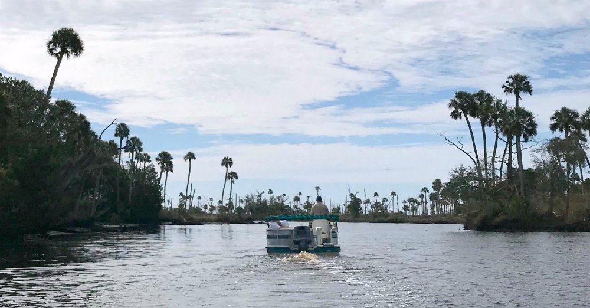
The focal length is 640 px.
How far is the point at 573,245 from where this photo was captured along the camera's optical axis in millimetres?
42156

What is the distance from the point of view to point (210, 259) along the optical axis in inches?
1228

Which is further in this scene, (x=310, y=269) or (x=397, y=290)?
(x=310, y=269)

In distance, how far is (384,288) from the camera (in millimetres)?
19891

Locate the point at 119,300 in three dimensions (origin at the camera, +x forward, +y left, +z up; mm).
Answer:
(16859, 4657, -3890)

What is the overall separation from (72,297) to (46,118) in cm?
4630

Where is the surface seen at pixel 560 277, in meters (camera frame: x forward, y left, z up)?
(22.92, -9.59, -4.46)

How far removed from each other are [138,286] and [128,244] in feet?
93.1

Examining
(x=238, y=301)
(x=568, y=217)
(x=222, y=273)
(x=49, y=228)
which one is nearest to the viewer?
(x=238, y=301)

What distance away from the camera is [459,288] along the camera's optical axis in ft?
65.3

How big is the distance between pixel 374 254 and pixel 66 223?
41.2 metres

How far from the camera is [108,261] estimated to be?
1208 inches

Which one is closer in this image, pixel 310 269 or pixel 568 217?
pixel 310 269

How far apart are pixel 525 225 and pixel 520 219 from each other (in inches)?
37.7

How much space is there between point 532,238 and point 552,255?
69.8 ft

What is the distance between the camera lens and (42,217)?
50438mm

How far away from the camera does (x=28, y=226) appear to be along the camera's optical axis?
49594mm

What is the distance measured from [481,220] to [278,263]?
174 ft

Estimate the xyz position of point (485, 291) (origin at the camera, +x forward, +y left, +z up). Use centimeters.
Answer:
(1905, -572, -413)

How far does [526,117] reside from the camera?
73.4 meters

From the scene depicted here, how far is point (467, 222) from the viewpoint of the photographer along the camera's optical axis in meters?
79.4

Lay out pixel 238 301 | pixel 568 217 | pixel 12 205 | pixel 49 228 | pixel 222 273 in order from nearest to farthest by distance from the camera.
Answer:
pixel 238 301 → pixel 222 273 → pixel 12 205 → pixel 49 228 → pixel 568 217

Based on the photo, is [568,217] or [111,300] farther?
[568,217]
